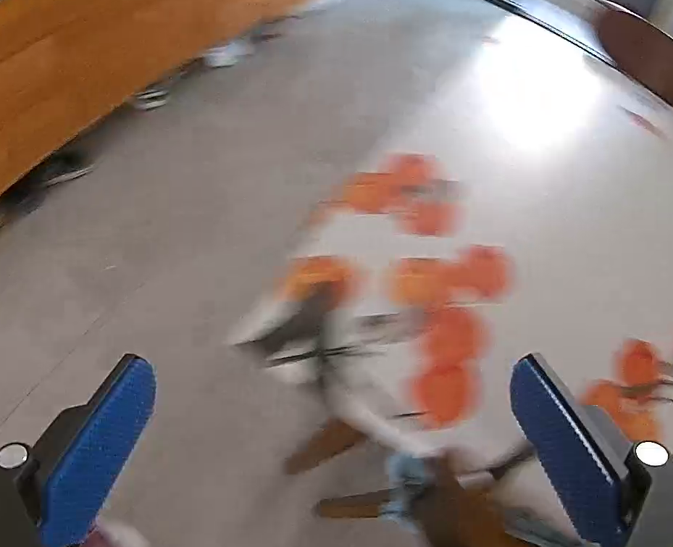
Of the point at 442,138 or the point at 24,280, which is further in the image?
the point at 24,280

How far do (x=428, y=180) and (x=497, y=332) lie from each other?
0.159m

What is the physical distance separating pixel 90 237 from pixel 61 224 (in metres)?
0.122

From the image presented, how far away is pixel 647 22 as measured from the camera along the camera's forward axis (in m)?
0.648

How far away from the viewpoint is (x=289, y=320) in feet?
1.042

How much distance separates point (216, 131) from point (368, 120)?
55.6 centimetres

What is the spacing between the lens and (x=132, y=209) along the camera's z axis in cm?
123.4

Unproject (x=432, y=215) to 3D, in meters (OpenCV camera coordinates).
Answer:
(0.084, -0.051, 0.385)

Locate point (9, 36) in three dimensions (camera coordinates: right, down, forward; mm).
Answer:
(-798, -560, 752)

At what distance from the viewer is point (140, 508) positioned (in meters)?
0.810

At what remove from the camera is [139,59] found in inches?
47.22

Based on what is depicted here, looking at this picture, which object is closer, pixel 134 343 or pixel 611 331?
pixel 611 331

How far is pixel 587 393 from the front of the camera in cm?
31.0

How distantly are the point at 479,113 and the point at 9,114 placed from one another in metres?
1.132

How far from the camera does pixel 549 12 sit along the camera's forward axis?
2.652 m

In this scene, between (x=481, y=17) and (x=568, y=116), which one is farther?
(x=481, y=17)

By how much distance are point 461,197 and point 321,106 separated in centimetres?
133.6

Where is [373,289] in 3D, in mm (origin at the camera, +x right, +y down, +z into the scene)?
(28, 12, 339)

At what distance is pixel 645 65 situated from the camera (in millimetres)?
707

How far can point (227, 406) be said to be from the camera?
3.203ft

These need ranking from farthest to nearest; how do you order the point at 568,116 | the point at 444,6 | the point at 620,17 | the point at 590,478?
the point at 444,6, the point at 620,17, the point at 568,116, the point at 590,478

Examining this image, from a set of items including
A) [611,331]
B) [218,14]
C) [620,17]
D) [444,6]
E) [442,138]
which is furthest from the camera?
[444,6]

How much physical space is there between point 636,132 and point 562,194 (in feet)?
0.891
